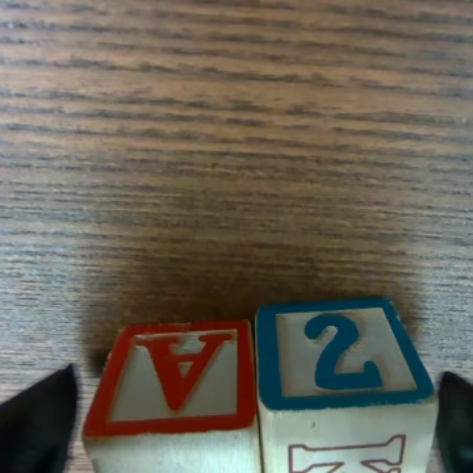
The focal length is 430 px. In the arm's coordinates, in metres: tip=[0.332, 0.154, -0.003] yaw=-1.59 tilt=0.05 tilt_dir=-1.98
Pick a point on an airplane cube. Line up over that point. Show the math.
Airplane cube: pixel (346, 393)
Spot straight below the gripper: (253, 365)
Error right in the image ≈ 0.015 m
Error up in the image ≈ 0.017 m (measured parallel to the ground, though from here the point appears below the landing spot)
Image right, in the arm's axes = (cos(yaw), sin(yaw)) = (cos(-1.59), sin(-1.59)) = (-0.019, -1.000)
Image up, in the arm's axes = (-sin(yaw), cos(yaw)) = (1.000, -0.019)
Move = error right · image right + error up · image up = 0.015 · (-0.019, -1.000) + 0.017 · (1.000, -0.019) = (0.017, -0.015) m
Target = tip + move = (0.332, 0.154) + (0.017, -0.015) = (0.349, 0.139) m
Distance to move = √(0.017² + (-0.015)²) = 0.023 m
Lined up before the move (within 0.02 m)? 0.023 ≥ 0.02, so no
